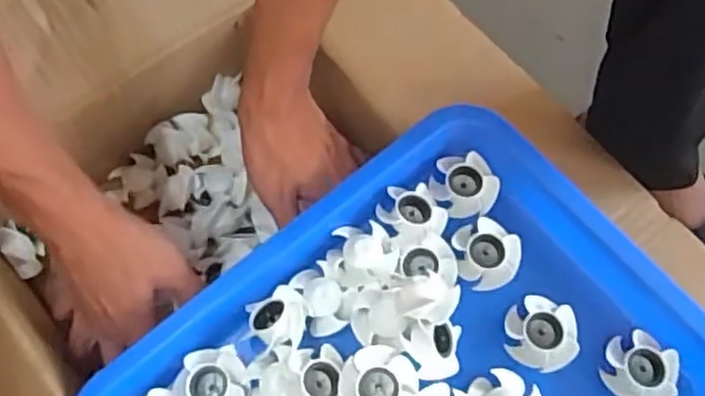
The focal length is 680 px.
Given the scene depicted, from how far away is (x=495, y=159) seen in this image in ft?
1.51

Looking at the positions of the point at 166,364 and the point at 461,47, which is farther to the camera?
the point at 461,47

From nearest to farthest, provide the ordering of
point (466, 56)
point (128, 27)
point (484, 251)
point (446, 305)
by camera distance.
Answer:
point (446, 305) → point (484, 251) → point (128, 27) → point (466, 56)

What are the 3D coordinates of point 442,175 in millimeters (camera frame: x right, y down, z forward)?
(61, -15, 464)

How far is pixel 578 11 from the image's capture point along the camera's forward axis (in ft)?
2.27

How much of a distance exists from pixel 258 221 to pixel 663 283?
28.4 centimetres

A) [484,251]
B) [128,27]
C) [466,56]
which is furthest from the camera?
[466,56]

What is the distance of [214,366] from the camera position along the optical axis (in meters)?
0.41

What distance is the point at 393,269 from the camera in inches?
16.94

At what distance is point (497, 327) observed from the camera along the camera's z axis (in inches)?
17.10

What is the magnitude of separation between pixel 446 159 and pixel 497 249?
0.223ft

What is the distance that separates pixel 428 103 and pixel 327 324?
193 millimetres

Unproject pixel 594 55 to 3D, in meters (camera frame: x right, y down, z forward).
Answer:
(0.236, -0.139, 0.665)

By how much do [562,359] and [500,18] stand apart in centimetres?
39.9

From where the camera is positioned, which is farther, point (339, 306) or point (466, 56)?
point (466, 56)

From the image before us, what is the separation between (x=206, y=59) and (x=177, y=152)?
0.08m

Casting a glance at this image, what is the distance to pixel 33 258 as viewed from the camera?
519 mm

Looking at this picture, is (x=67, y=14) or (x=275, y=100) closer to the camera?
(x=275, y=100)

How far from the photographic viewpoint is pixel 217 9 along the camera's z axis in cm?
51.5

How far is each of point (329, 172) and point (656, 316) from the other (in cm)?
22.4

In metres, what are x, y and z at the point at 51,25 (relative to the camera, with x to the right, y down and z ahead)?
(-0.205, -0.118, 0.465)

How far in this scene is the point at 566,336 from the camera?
1.379 feet

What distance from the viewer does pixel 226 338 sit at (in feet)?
1.39
